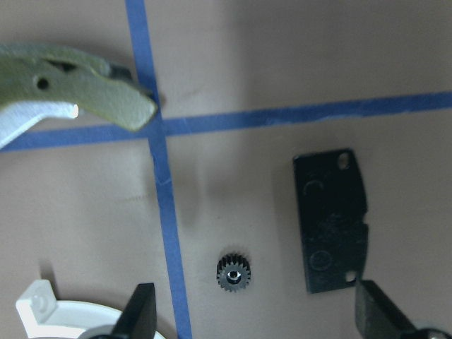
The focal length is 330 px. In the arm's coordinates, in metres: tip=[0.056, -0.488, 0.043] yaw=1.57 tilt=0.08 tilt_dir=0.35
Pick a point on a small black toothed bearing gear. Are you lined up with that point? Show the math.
Small black toothed bearing gear: at (233, 268)
Going straight down, the gripper lands at: (245, 246)
Offset right in the picture ≈ -0.009 m
Offset up in the picture ≈ -0.010 m
Picture right, in the arm's axes = (cos(yaw), sin(yaw)) = (cos(1.57), sin(1.57)) = (0.001, 1.000)
Picture up, in the arm's axes = (-sin(yaw), cos(yaw)) = (-1.000, 0.001)
Move = offset right × picture right + offset up × picture up = -0.009 × (0.001, 1.000) + (-0.010) × (-1.000, 0.001) = (0.010, -0.009) m
Goal = tip + move = (0.056, -0.488) + (0.010, -0.009) = (0.066, -0.497) m
Length of the move = √(0.010² + (-0.009)²) = 0.013 m
Lined up (within 0.02 m)? 0.013 < 0.02, so yes
